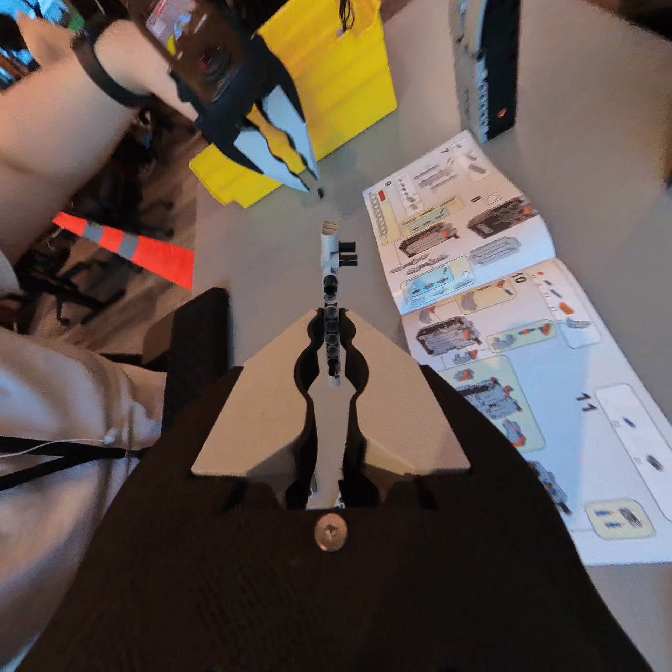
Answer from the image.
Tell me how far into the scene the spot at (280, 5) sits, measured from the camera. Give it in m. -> Approximately 1.426 m
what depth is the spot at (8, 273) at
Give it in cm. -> Approximately 34.9 cm
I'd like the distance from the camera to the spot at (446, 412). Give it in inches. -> Approximately 3.1 in
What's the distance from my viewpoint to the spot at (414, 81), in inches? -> Approximately 14.5 in
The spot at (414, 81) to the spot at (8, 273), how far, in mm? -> Approximately 569 mm
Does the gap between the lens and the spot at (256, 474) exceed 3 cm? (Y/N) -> Y
